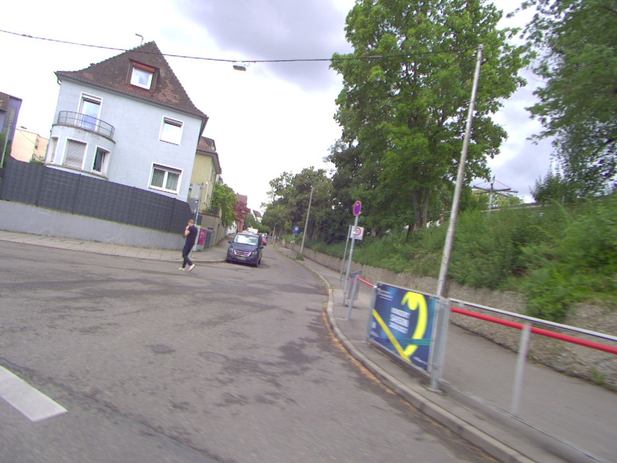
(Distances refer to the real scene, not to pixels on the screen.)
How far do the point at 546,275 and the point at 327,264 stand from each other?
101 ft

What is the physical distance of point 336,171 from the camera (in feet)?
119

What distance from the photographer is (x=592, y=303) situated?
662cm

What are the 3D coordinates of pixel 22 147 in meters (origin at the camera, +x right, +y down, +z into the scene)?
(-53.66, -15.14, 68.90)

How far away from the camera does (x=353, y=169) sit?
39821 mm

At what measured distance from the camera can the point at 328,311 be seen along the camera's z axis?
10.1m

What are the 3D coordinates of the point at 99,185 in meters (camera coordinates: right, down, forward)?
(-10.02, -2.11, 17.71)

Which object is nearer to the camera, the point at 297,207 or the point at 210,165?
the point at 210,165

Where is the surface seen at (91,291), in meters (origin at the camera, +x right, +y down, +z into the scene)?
(-4.21, 1.11, 7.12)

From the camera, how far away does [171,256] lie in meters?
18.2

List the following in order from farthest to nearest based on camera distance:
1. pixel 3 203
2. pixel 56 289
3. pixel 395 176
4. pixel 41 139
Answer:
pixel 41 139 → pixel 395 176 → pixel 3 203 → pixel 56 289

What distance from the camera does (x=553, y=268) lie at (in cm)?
881

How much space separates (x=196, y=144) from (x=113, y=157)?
16.2 feet

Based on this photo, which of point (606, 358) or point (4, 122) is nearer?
point (606, 358)

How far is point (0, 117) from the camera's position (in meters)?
42.8

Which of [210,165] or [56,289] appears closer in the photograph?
[56,289]

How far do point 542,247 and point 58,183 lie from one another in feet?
62.5

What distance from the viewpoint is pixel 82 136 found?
20.3 m

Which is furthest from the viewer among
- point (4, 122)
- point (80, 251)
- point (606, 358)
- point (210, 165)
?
point (4, 122)

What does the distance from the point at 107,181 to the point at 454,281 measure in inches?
758

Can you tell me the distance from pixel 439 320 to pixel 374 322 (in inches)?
148

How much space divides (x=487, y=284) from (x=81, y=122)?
73.8 ft

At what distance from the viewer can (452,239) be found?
1513cm
